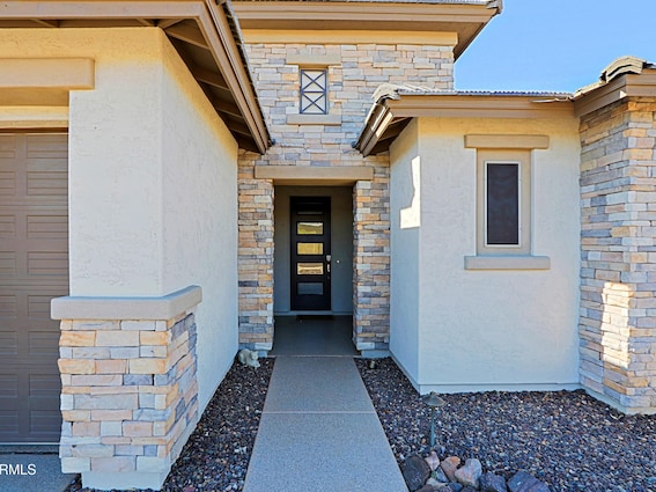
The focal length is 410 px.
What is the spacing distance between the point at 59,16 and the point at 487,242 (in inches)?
187

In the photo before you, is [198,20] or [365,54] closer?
[198,20]

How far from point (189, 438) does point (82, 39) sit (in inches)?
140

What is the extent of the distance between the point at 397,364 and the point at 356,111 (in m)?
4.18

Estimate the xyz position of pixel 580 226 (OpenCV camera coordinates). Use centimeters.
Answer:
(312, -24, 507)

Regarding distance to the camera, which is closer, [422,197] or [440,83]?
[422,197]

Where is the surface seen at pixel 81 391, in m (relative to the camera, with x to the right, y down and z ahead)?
(-1.88, 1.11, 3.09)

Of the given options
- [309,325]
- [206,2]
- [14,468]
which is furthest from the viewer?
[309,325]

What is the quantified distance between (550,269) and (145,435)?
4.71 metres

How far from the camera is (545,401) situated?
15.7ft

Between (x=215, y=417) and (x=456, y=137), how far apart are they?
4.27 meters

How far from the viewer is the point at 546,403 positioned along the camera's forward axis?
4.71m

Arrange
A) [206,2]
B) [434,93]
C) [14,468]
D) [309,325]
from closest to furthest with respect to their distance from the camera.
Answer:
[206,2] < [14,468] < [434,93] < [309,325]

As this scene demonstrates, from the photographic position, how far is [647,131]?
14.2ft

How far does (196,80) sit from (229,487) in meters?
3.73

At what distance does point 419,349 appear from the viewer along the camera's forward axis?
16.5 ft

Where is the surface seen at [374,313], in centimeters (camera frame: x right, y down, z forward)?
(77, 112, 677)

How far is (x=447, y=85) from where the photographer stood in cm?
699

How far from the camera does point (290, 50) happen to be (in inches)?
273

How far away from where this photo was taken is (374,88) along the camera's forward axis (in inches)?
274

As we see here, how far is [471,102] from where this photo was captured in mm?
4661

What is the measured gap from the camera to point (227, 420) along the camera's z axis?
14.2 feet

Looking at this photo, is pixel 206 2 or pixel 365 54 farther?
pixel 365 54
